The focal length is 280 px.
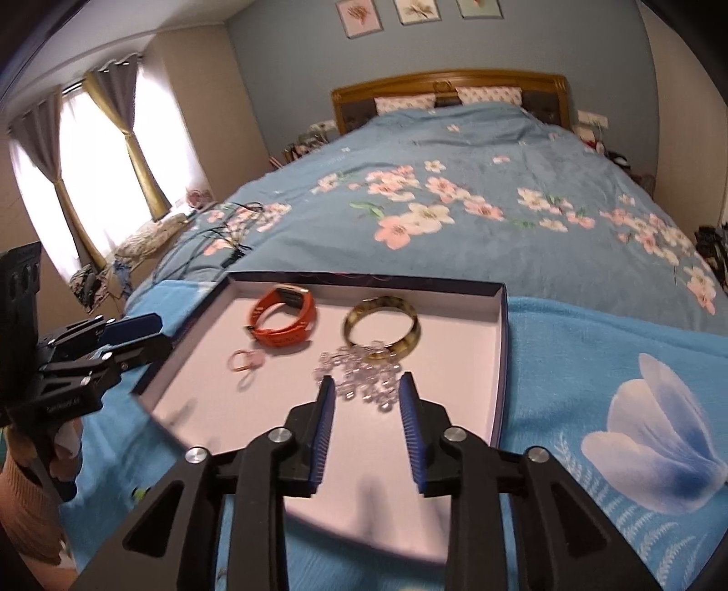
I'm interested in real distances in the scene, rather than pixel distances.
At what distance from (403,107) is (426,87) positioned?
25.9 cm

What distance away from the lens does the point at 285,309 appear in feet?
0.895

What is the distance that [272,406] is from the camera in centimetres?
19.5

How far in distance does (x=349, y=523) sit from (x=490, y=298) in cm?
18.2

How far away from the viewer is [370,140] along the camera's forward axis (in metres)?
1.300

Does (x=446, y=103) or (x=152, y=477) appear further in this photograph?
(x=446, y=103)

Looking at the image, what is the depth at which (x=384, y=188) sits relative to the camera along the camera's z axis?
1.857 ft

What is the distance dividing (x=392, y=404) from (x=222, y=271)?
0.608m

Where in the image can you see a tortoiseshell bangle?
[381, 328]

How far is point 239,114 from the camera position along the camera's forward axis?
197.5cm

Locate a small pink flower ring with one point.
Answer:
(245, 360)

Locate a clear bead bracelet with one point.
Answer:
(361, 377)

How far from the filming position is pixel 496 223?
0.446m

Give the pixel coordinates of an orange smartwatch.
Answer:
(285, 318)

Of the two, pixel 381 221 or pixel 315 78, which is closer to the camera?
pixel 381 221

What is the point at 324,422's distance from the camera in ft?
0.302

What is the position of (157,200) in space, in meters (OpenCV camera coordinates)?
(-1.794, -0.992, 1.765)

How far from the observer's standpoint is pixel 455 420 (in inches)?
6.21

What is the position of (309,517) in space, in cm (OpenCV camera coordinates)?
(-3.3, 11.9, 13.0)

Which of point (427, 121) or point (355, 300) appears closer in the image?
point (355, 300)

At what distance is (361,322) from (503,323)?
11.5cm
